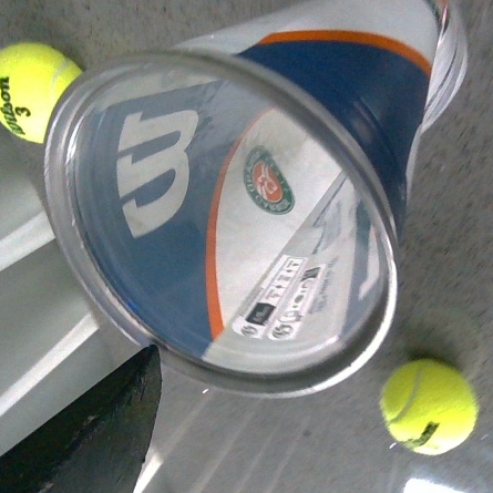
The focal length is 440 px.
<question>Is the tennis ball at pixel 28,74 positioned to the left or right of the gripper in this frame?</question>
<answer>left</answer>
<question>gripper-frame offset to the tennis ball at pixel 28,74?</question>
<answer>Left by 7.5 inches, up by 1.5 inches, forward by 9.8 inches.</answer>
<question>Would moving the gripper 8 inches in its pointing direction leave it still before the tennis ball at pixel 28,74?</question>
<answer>Yes.</answer>
